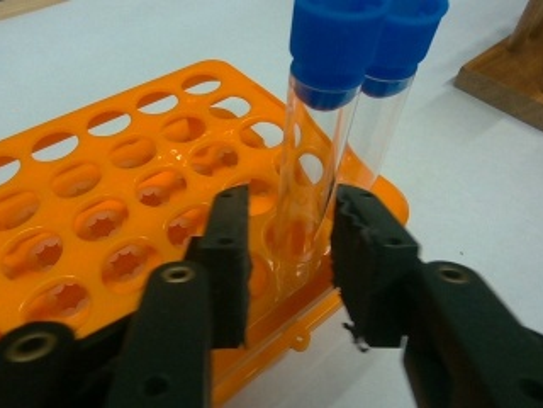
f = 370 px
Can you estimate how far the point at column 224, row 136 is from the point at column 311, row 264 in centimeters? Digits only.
7.2
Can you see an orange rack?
Yes.
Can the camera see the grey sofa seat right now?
No.
